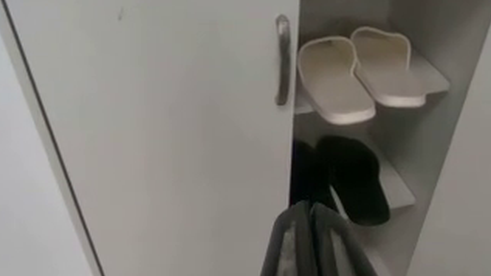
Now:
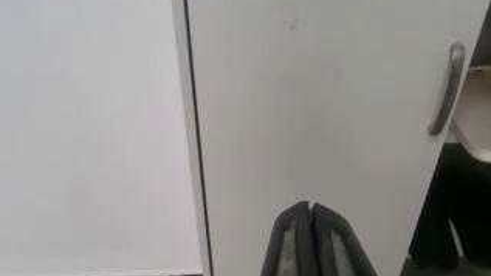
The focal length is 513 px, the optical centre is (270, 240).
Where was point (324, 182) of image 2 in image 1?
[193, 169]
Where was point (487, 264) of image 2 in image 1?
[370, 222]
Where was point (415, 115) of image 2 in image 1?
[262, 89]
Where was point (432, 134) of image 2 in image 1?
[280, 104]
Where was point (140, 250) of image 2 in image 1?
[39, 266]
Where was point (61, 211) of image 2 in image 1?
out of view
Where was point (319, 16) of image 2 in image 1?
[143, 4]
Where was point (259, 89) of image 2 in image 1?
[102, 81]
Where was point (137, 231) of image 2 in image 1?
[32, 248]
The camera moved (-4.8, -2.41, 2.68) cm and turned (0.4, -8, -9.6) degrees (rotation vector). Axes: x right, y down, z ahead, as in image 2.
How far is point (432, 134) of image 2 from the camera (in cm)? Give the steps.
Same point in image 1: (280, 104)
Lens distortion: small
Without the rotation = (280, 104) rotated by (-0.4, 8, 9.6) degrees = (375, 115)
Shift in x = 375 - 432 = -57 px
Pixels from centre = 375 - 270 = 105 px
Depth = (focal length * move right - pixels from centre * move ahead) / shift = (513 * (-4.8) - 105 * 2.68) / (-57) = (-2462.4 - 281.4) / (-57) = -2743.8 / (-57) = 48.1 cm
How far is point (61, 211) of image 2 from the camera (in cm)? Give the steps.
Same point in image 1: out of view, so can't triangulate
Depth by eye ≈ 87.2 cm
